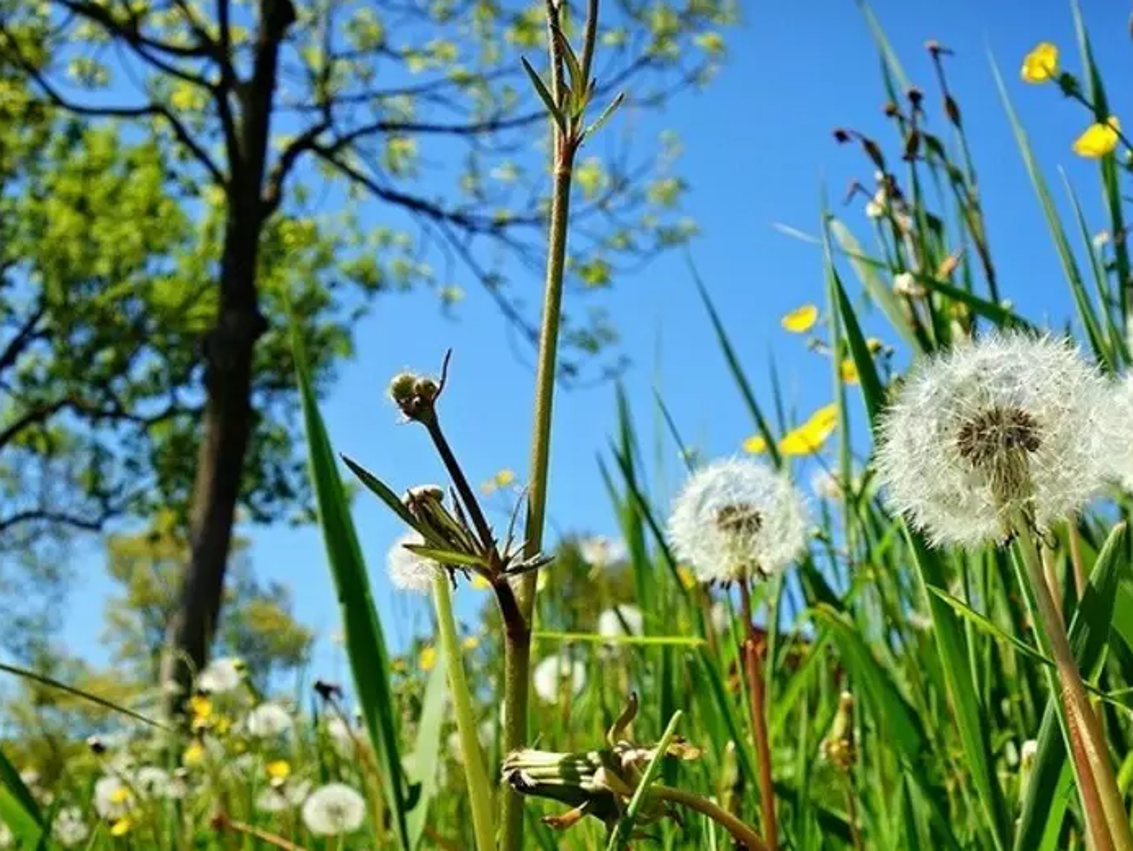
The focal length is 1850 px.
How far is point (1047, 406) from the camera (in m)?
0.362
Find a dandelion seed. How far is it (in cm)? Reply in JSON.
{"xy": [991, 439], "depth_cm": 36.7}
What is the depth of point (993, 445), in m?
0.367
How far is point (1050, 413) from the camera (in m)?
0.362
